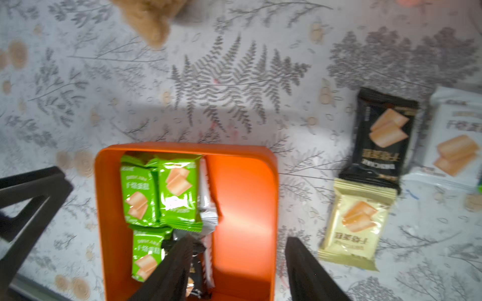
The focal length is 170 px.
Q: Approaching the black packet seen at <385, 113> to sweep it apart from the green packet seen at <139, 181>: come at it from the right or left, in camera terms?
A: left
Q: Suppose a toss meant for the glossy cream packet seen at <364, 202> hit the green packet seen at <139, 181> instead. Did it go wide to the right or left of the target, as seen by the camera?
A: left
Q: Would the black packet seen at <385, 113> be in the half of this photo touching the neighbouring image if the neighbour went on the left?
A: no
